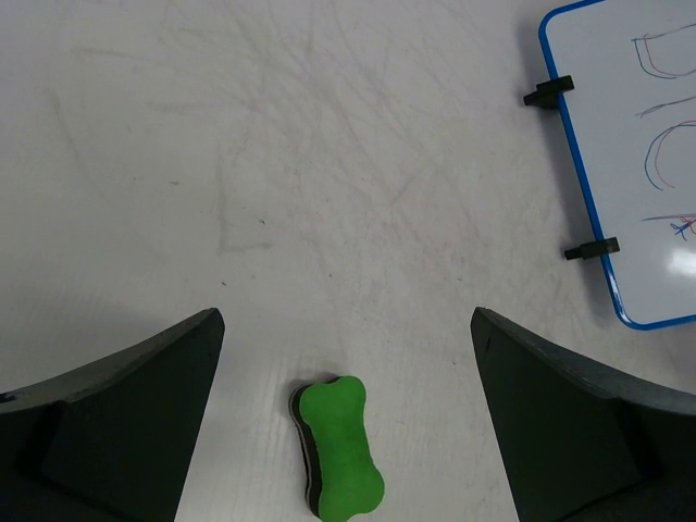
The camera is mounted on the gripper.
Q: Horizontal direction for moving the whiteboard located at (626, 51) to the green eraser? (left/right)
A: left
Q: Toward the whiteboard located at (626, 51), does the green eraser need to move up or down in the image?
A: up
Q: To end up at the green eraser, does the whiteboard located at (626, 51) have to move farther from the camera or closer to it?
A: closer
